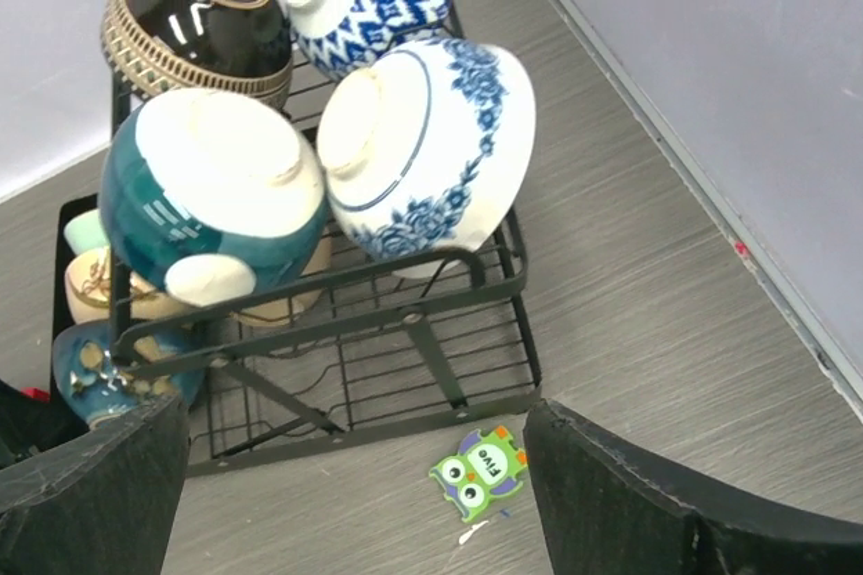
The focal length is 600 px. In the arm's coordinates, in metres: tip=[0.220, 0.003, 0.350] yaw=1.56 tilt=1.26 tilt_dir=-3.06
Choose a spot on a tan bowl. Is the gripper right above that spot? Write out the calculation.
Tan bowl: pixel (87, 272)
Going straight down, the gripper lands at: (482, 521)
Offset right in the picture ≈ -0.287 m
Offset up in the picture ≈ 0.187 m
Picture right, in the arm's axes = (cos(yaw), sin(yaw)) = (cos(1.56), sin(1.56)) = (0.011, 1.000)
Picture up, in the arm's axes = (-sin(yaw), cos(yaw)) = (-1.000, 0.011)
Move = offset right × picture right + offset up × picture up = -0.287 × (0.011, 1.000) + 0.187 × (-1.000, 0.011) = (-0.190, -0.285) m
New position = tip + move = (0.220, 0.003) + (-0.190, -0.285) = (0.030, -0.282) m
Length of the move = √((-0.190)² + (-0.285)²) = 0.343 m
Lined up (within 0.02 m)? 0.343 ≥ 0.02, so no
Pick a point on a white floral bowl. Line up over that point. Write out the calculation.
White floral bowl: pixel (425, 132)
Going straight down, the gripper lands at: (482, 521)
Offset right in the picture ≈ 0.010 m (as if seen from straight overhead; perspective puts the point's pixel left of the landing spot)
Offset up in the picture ≈ 0.139 m
Picture right, in the arm's axes = (cos(yaw), sin(yaw)) = (cos(1.56), sin(1.56)) = (0.011, 1.000)
Picture up, in the arm's axes = (-sin(yaw), cos(yaw)) = (-1.000, 0.011)
Move = offset right × picture right + offset up × picture up = 0.010 × (0.011, 1.000) + 0.139 × (-1.000, 0.011) = (-0.139, 0.012) m
New position = tip + move = (0.220, 0.003) + (-0.139, 0.012) = (0.081, 0.015) m
Length of the move = √((-0.139)² + 0.012²) = 0.140 m
Lined up to begin with (within 0.02 m)? 0.140 ≥ 0.02, so no
